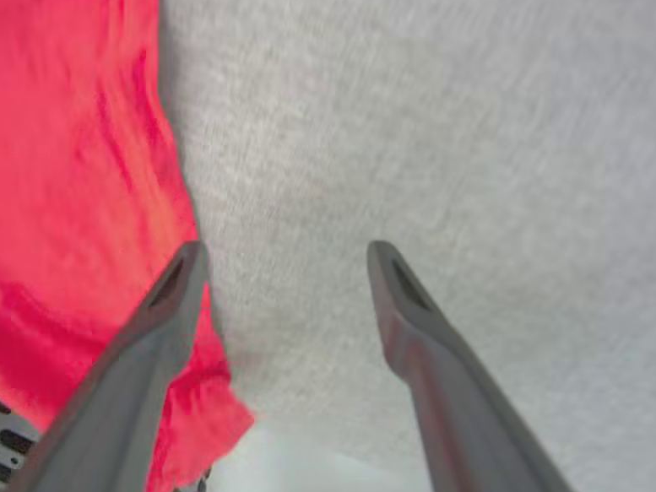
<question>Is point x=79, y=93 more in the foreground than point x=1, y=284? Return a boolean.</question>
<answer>true</answer>
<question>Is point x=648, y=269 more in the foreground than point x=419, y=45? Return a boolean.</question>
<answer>false</answer>
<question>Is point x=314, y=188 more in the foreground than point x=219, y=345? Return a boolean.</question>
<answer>true</answer>
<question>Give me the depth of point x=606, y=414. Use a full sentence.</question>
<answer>Point x=606, y=414 appears at a camera distance of 177 mm.</answer>
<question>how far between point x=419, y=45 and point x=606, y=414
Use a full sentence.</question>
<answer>Between point x=419, y=45 and point x=606, y=414, the distance is 161 mm.</answer>
